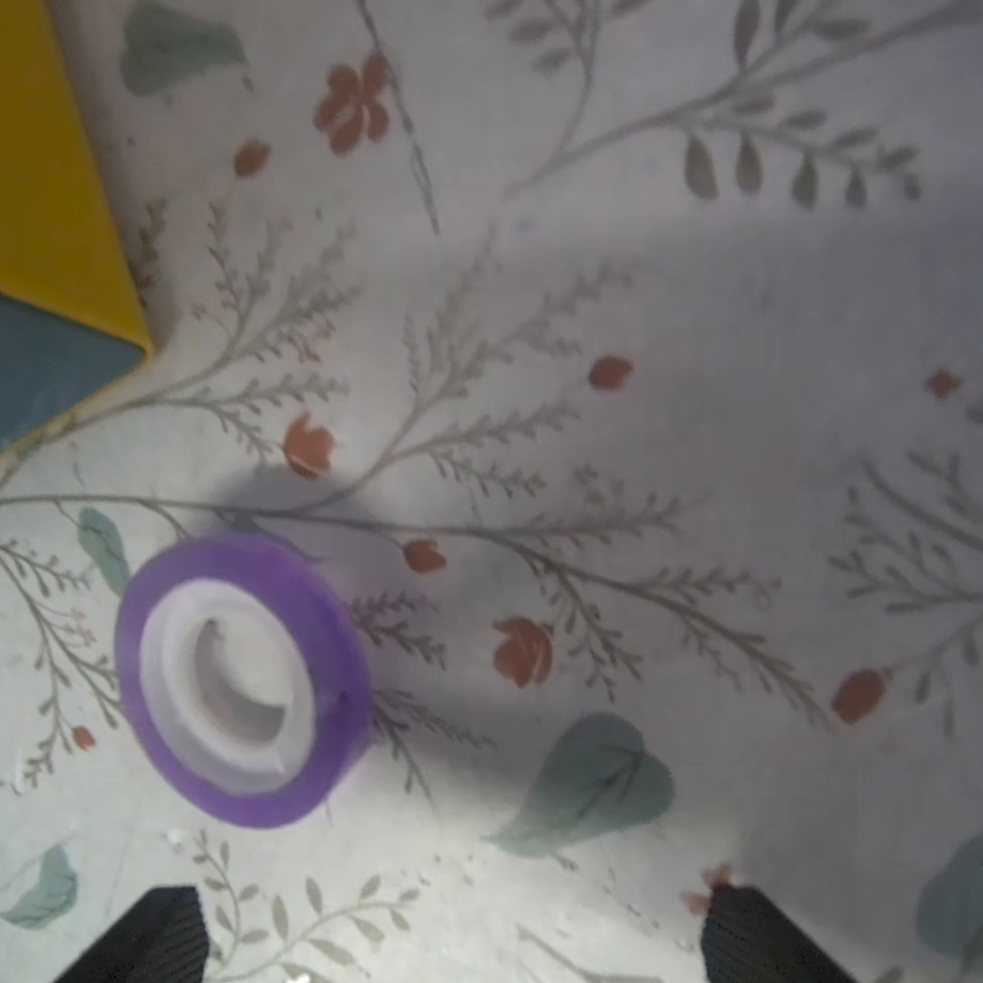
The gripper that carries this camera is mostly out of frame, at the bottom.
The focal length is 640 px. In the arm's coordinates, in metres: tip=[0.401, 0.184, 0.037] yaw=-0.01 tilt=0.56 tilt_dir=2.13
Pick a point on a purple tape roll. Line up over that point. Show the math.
Purple tape roll: pixel (258, 748)
Going straight down, the gripper lands at: (497, 858)
Gap right in the image ≈ -0.051 m
Gap up in the image ≈ 0.014 m
Image right, in the arm's axes = (cos(yaw), sin(yaw)) = (cos(-0.01), sin(-0.01)) = (1.000, -0.010)
Image up, in the arm's axes = (-sin(yaw), cos(yaw)) = (0.010, 1.000)
Move = gap right · image right + gap up · image up = -0.051 · (1.000, -0.010) + 0.014 · (0.010, 1.000) = (-0.051, 0.015) m
New position = tip + move = (0.401, 0.184) + (-0.051, 0.015) = (0.350, 0.199) m
Length of the move = √((-0.051)² + 0.015²) = 0.053 m
Lined up before moving (within 0.02 m)? 0.053 ≥ 0.02, so no
